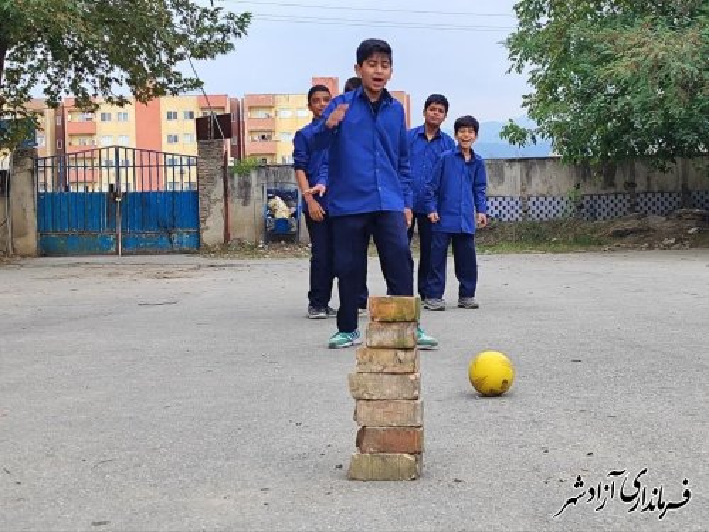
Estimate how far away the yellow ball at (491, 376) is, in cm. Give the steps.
Edge pixels: (467, 373), (515, 373)
Physical size ~ 22.1 cm
Size in pixels = 515 - 467 = 48 px
Focal length ~ 1010 px
Distance = focal length * physical size / size in pixels = 1010 * 22.1 / 48 = 465.0 cm
